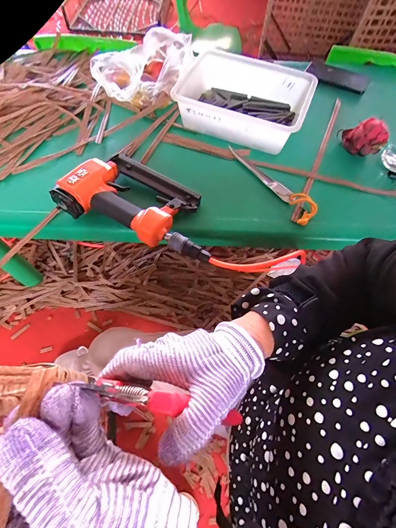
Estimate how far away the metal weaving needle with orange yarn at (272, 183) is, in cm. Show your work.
Edges: (230, 146), (304, 225)
Physical size ~ 21.4 cm
Size in pixels = sqrt((304 - 230)**2 + (225 - 146)**2) = 108 px
Focal length ~ 270 px
Depth = focal length * physical size / size in pixels = 270 * 21.4 / 108 = 53.5 cm
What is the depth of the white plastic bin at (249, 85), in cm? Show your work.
Edges: (175, 83), (304, 120)
Physical size ~ 29.4 cm
Size in pixels = sqrt((304 - 175)**2 + (120 - 83)**2) = 134 px
Depth = focal length * physical size / size in pixels = 270 * 29.4 / 134 = 59.2 cm
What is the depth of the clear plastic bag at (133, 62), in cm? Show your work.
Edges: (94, 91), (191, 46)
Physical size ~ 24.7 cm
Size in pixels = sqrt((191 - 94)**2 + (91 - 46)**2) = 107 px
Depth = focal length * physical size / size in pixels = 270 * 24.7 / 107 = 62.3 cm
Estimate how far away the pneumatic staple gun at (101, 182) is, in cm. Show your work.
Edges: (50, 192), (200, 201)
Physical size ~ 26.3 cm
Size in pixels = sqrt((200 - 50)**2 + (201 - 192)**2) = 150 px
Depth = focal length * physical size / size in pixels = 270 * 26.3 / 150 = 47.3 cm
